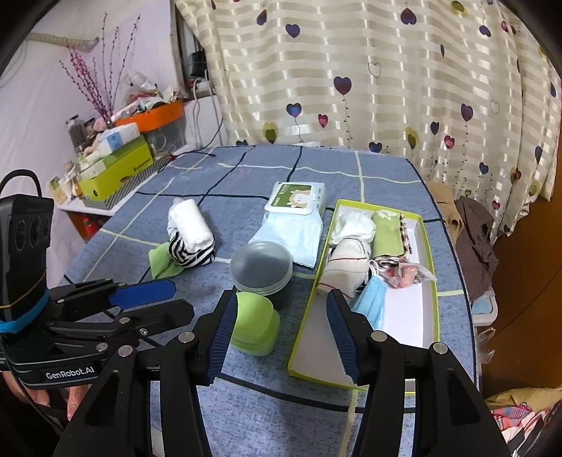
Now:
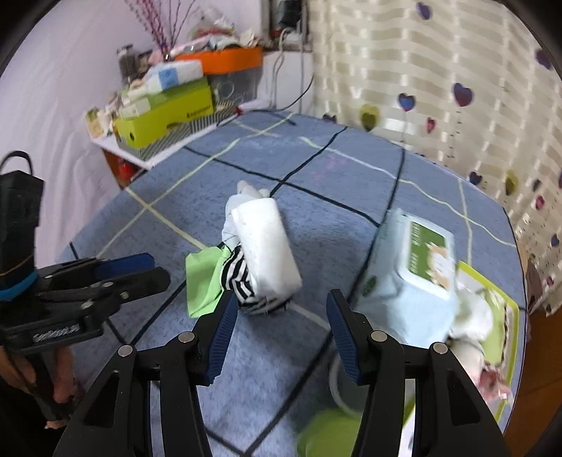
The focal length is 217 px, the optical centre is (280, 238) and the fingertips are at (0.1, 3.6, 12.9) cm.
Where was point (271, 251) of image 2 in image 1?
[194, 225]
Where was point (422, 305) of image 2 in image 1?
[288, 222]
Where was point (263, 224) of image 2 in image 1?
[187, 213]
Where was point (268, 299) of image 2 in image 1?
[196, 253]
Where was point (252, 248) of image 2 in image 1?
[183, 227]
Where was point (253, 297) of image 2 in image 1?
[188, 257]
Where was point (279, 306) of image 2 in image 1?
[205, 258]
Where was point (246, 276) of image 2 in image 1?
[184, 247]
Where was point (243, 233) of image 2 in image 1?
[177, 222]
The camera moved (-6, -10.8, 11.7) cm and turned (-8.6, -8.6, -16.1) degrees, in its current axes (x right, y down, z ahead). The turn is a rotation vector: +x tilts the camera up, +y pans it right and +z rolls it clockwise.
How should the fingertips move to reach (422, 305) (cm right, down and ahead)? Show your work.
In image 1: (288, 222)
Lens distortion: too large to triangulate
Depth ≈ 14.6 cm
Right of the camera ≈ 11.9 cm
Down from the camera ≈ 5.6 cm
From the fingertips = (right, down, depth) − fingertips = (11.9, 5.6, 14.6) − (0.1, 3.6, 12.9) = (11.8, 2.0, 1.7) cm
If I closed now, would that point be between the fingertips? no
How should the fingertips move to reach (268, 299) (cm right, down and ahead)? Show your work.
In image 1: (196, 253)
Lens distortion: small
Corrected for the turn = (196, 253) rotated by (8.6, 8.6, 16.1) degrees = (234, 202)
Parallax in y = 202 − 299 = -97 px
Pixels from centre = 202 − 238 = -36 px
Depth = (focal length × move down − pixels from centre × move ahead) ÷ parallax = (217 × (-10.8) − (-36) × 11.7) ÷ (-97) = (-2343.6 − (-421.2)) ÷ (-97) = -1922.4 ÷ (-97) = 19.8 cm
Right of the camera = (x − centre x) × depth ÷ focal length = (268 − 280) × 19.8 ÷ 217 = -1.1 cm
Down from the camera = (y − centre y) × depth ÷ focal length = (299 − 238) × 19.8 ÷ 217 = 5.6 cm
From the fingertips = (right, down, depth) − fingertips = (-1.1, 5.6, 19.8) − (0.1, 3.6, 12.9) = (-1.2, 2.0, 6.9) cm
If I closed now, would that point be between the fingertips? no
